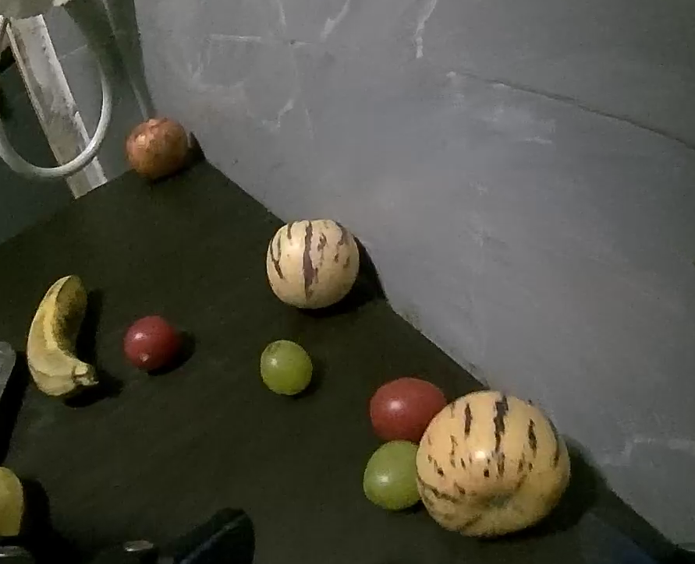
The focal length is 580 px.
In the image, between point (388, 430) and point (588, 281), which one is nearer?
point (588, 281)

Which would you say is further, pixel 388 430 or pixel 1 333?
pixel 1 333

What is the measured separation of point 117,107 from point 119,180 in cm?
27.1

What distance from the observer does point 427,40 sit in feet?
0.63

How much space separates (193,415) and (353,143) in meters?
0.16

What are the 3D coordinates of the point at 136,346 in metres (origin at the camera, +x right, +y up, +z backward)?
(-0.118, -0.032, -0.311)

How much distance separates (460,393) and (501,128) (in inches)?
5.14

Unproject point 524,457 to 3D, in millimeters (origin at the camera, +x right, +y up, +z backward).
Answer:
(56, -55, -172)

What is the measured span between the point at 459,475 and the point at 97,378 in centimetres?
22.2

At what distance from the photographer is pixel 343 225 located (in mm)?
338

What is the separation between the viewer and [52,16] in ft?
2.30

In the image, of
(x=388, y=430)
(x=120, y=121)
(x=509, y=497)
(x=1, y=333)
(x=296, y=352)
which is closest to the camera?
(x=509, y=497)

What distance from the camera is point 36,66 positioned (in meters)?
0.73

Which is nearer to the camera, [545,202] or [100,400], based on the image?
[545,202]

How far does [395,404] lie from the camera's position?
0.23 meters

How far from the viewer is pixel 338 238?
312 millimetres

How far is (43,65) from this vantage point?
29.00 inches

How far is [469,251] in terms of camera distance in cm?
23.2

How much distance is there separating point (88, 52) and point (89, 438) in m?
0.66

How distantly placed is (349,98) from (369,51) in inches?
1.40

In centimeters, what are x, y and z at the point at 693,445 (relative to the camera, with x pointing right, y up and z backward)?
(11.0, -5.0, -15.8)

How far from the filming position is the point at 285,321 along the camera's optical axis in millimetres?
333

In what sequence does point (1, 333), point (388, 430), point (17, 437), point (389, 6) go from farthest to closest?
point (1, 333) → point (17, 437) → point (388, 430) → point (389, 6)
